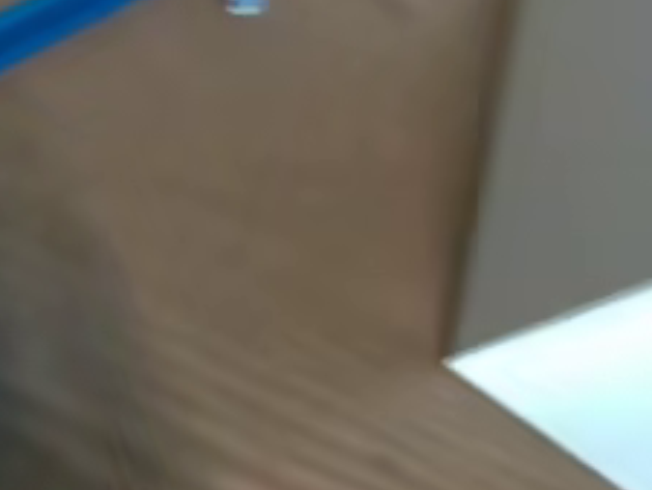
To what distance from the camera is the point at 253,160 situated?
0.252m

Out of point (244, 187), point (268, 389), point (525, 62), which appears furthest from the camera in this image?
point (525, 62)

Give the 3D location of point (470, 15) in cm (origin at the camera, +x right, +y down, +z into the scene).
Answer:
(4.7, -7.9, 34.7)

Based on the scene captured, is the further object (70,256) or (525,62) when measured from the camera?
(525,62)

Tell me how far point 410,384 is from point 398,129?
0.081 m

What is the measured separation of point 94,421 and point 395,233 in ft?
0.380

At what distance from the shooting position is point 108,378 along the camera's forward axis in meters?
0.199

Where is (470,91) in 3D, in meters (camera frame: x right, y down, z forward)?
(0.045, -0.050, 0.329)

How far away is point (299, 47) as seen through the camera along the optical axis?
0.281m

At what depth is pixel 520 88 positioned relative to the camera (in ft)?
1.075

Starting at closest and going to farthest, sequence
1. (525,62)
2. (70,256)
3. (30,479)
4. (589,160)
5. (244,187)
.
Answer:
(30,479) < (70,256) < (244,187) < (589,160) < (525,62)

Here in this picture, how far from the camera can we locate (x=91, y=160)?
8.53 inches

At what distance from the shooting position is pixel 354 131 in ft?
0.929

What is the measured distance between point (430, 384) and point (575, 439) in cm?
5.1

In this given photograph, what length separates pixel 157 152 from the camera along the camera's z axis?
23.1 cm

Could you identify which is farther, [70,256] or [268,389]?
[268,389]

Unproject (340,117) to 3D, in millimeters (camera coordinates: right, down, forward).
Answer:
(3, -37, 281)

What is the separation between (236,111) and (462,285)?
0.279 feet

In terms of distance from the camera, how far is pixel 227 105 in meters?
0.253

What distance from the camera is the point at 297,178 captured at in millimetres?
260

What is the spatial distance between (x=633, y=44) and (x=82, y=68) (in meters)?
0.157

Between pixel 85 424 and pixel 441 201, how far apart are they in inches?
5.66

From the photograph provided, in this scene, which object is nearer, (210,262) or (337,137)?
(210,262)
